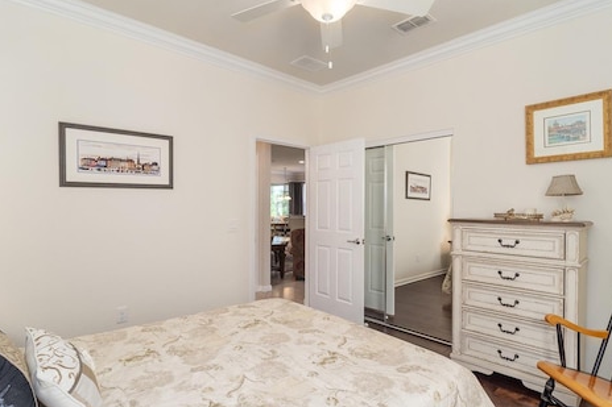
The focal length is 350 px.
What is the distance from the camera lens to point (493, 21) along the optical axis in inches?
115

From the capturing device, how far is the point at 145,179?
2.99 meters

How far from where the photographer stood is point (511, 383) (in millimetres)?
2619

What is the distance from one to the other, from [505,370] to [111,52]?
12.9 ft

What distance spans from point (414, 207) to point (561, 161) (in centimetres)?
346

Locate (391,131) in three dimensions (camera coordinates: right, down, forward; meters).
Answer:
(0.91, -0.77, 3.79)

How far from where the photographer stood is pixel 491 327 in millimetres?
2646

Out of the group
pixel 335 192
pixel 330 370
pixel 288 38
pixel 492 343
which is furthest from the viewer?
pixel 335 192

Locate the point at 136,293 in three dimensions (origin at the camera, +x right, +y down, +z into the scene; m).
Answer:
(-1.43, 0.76, 2.90)

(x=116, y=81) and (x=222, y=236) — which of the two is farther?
(x=222, y=236)

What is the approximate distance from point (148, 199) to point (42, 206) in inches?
29.0

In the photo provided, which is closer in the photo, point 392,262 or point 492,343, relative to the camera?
point 492,343

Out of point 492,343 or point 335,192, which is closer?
point 492,343

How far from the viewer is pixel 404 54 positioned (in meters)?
3.49

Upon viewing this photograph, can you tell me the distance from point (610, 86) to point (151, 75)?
3542 mm

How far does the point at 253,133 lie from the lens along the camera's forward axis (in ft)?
12.4

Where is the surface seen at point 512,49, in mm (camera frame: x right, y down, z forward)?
(1713, -1278, 2957)

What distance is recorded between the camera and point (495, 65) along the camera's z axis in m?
3.05

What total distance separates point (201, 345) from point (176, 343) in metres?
0.14

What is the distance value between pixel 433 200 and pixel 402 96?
3.29m

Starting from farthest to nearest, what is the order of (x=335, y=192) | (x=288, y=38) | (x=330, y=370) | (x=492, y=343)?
(x=335, y=192) → (x=288, y=38) → (x=492, y=343) → (x=330, y=370)

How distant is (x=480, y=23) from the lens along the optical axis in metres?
2.93

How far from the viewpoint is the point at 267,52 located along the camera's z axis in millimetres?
3427
